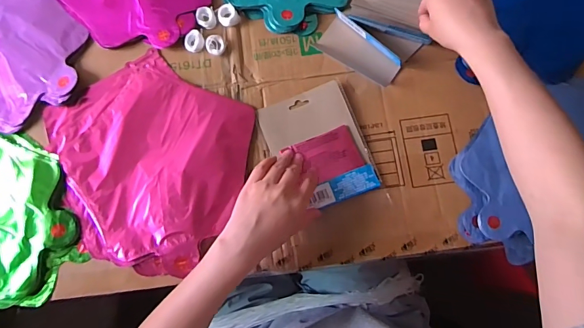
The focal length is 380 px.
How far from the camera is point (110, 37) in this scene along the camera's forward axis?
0.520 m

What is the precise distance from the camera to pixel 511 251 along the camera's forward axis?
47.1 centimetres

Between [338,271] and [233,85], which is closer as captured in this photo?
[233,85]

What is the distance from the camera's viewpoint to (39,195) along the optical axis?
466mm

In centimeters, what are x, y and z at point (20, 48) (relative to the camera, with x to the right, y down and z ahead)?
(-37.2, -15.9, 51.5)

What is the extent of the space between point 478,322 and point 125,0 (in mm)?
1035

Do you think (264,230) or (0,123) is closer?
(264,230)

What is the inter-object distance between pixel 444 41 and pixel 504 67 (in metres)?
0.079

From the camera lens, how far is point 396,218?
1.562ft

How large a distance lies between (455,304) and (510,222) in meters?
0.618

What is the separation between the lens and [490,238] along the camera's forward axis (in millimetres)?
463

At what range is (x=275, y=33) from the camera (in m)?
0.524

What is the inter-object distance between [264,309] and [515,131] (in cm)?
44.0

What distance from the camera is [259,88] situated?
0.507 m

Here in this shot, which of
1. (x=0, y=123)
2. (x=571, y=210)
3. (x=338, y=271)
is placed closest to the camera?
(x=571, y=210)

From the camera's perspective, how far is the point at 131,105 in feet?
1.629

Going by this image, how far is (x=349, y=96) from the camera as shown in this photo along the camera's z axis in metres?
0.503

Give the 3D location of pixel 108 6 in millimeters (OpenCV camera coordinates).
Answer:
(-259, -223, 530)

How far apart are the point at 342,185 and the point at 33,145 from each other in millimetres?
405

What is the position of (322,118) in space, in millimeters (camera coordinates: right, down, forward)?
(40, -60, 494)

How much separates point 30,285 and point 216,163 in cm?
26.7

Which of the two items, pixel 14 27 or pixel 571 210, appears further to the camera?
pixel 14 27

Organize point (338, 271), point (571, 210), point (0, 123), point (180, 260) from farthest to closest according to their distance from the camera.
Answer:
point (338, 271) → point (0, 123) → point (180, 260) → point (571, 210)
